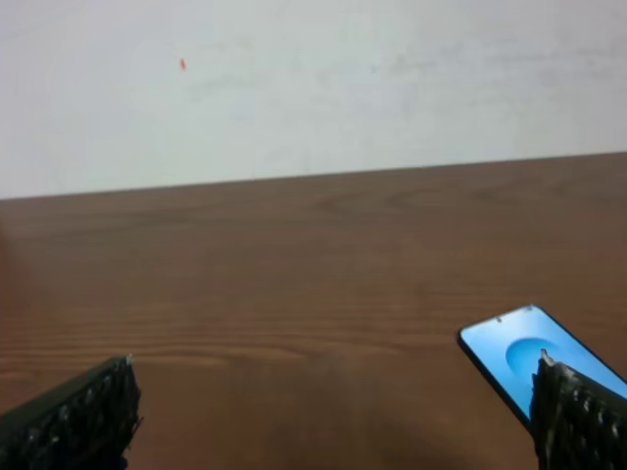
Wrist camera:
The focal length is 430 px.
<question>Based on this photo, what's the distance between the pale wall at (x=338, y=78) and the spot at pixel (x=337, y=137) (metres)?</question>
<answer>Somewhere around 0.078 m.</answer>
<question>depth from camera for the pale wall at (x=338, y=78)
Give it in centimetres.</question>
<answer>Close to 54.9 cm.</answer>
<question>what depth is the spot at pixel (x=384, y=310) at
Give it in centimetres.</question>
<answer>About 35.3 cm from the camera.</answer>
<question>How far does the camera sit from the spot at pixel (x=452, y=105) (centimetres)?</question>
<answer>I'd estimate 55.8 cm.</answer>
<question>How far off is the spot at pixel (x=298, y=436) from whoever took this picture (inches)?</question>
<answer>10.4 in.</answer>
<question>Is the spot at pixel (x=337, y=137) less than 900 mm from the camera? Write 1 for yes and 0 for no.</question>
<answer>1</answer>
